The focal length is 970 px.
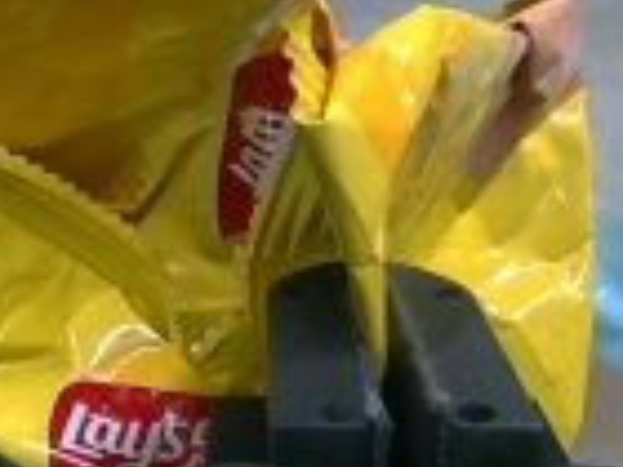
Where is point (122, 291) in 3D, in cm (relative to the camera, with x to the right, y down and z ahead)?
(-2.4, 0.7, 12.2)

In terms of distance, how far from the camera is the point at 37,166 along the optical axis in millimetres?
112

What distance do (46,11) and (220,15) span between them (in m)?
0.02

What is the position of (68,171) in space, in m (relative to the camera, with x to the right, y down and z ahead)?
(-0.030, -0.008, 0.118)

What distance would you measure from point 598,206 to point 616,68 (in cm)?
2.9

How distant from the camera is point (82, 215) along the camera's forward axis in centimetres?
11.5

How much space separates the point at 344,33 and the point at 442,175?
12.2 centimetres

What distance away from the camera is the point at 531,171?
13.3cm

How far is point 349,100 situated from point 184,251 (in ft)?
0.11

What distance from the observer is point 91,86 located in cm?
10.9

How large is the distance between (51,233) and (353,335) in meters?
0.04

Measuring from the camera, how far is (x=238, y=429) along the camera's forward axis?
0.09m

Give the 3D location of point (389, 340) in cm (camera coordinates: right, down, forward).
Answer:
(0.8, 1.1, 9.6)

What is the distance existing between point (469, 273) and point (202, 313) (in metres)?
0.04

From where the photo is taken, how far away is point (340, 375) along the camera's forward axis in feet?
0.28

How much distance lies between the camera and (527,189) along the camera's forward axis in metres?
0.13

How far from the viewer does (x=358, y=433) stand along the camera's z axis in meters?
0.08

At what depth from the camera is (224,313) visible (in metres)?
0.12
